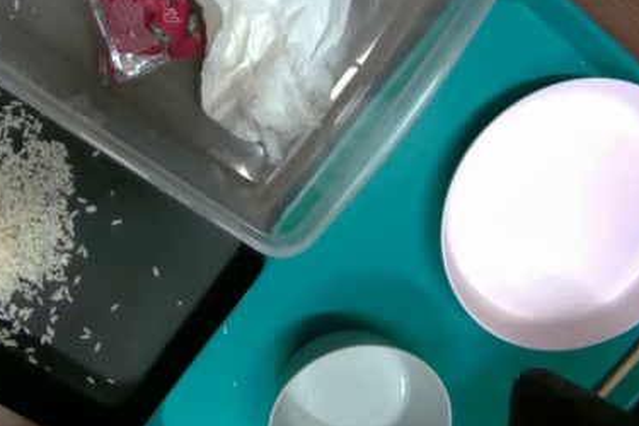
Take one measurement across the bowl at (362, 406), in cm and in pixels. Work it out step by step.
Physical size: about 11.9 cm
Edges: (271, 414), (450, 414)
Size in pixels = 450 - 271 = 179 px
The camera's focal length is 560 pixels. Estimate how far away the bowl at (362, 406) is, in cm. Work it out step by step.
Distance from the camera = focal length * physical size / size in pixels = 560 * 11.9 / 179 = 37.2 cm
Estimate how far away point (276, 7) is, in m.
0.296
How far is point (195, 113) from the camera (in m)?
0.348
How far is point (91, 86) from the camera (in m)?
0.342
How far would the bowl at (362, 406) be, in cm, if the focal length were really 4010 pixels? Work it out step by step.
Distance from the camera = focal length * physical size / size in pixels = 4010 * 11.9 / 179 = 266.6 cm
